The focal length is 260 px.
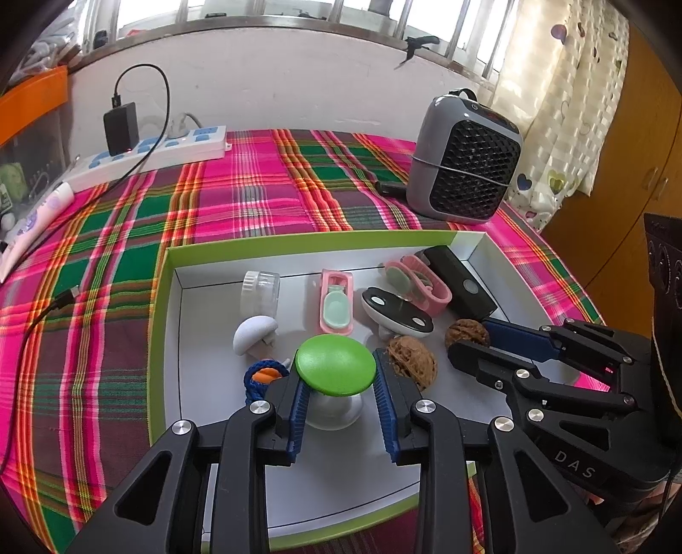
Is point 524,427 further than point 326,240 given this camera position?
No

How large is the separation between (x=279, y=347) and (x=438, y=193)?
7.64 inches

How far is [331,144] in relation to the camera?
1.171 feet

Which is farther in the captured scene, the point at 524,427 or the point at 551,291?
the point at 551,291

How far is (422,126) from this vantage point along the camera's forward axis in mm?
201

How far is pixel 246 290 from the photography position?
126mm

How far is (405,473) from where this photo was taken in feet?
0.343

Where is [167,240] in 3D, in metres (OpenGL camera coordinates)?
(-0.136, 0.039, -0.171)

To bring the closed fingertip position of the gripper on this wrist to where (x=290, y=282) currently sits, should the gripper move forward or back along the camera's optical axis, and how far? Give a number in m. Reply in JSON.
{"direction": "forward", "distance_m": 0.036}

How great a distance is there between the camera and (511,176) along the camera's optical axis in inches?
8.52

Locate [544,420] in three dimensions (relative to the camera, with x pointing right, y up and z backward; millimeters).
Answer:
(78, -50, -69)

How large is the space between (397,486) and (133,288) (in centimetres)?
19.9

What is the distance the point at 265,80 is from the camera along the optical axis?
1.122ft

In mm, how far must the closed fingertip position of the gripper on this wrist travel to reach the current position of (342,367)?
29

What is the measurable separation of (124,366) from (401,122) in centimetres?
62.0

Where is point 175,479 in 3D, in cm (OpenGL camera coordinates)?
(-4.1, -4.7, -4.3)

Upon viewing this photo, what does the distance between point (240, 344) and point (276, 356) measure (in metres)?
0.025

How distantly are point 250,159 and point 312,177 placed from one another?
8.7 cm

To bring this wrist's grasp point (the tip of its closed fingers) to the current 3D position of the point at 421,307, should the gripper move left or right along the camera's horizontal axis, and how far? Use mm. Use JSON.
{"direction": "right", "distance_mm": 54}

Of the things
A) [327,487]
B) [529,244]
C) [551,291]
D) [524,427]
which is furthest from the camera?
[529,244]

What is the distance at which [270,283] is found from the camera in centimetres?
13.3

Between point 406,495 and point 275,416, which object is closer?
point 275,416

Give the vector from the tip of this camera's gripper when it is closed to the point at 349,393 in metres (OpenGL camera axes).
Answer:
(0.003, -0.004, 0.036)

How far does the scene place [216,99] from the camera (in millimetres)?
335

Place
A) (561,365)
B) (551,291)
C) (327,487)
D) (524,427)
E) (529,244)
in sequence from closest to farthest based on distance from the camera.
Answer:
1. (524,427)
2. (327,487)
3. (561,365)
4. (551,291)
5. (529,244)

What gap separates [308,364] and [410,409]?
0.141 ft

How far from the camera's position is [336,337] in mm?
113
